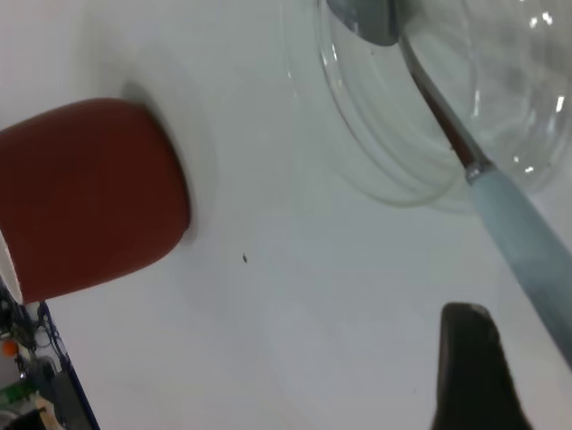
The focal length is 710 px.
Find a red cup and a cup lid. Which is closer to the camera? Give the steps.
Red cup: pixel (81, 193), depth ~ 33.1 cm
Cup lid: pixel (444, 48), depth ~ 18.5 cm
Depths: 18.5 < 33.1
Answer: cup lid
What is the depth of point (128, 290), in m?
0.54
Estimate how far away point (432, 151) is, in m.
0.20
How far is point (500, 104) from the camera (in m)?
0.17
